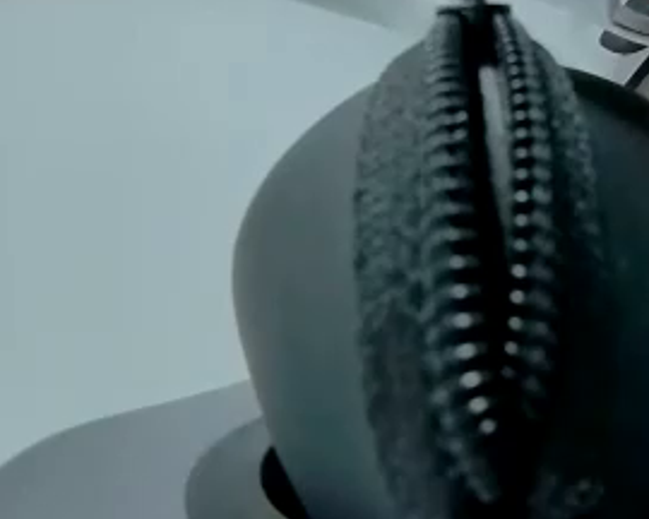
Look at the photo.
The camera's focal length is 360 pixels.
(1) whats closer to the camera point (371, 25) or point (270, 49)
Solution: Closer: point (270, 49)
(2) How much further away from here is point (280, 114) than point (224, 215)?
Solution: That's about 10.1 in.
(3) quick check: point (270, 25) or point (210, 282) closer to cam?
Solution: Point (210, 282) is the nearer one.
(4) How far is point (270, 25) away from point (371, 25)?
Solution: They're about 31.0 in apart.
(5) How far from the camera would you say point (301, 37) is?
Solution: I'd estimate 52.8 in.
